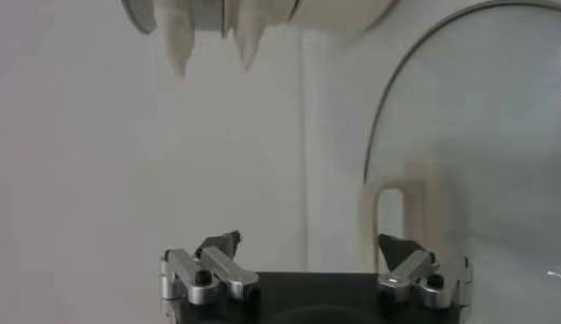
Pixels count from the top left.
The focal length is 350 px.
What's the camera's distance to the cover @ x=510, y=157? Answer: around 20.0 cm
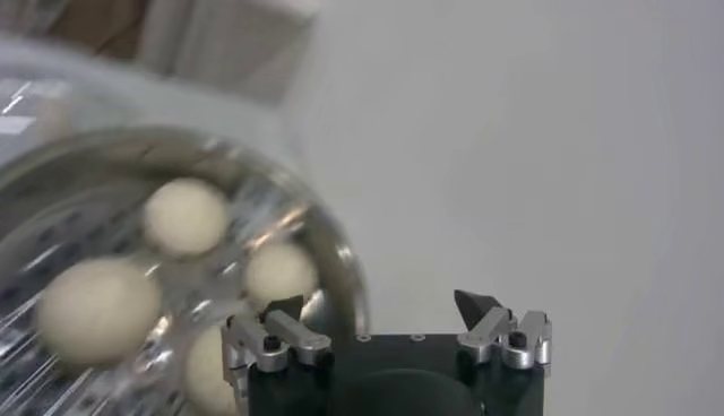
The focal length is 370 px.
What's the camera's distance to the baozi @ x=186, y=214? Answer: around 34.8 cm
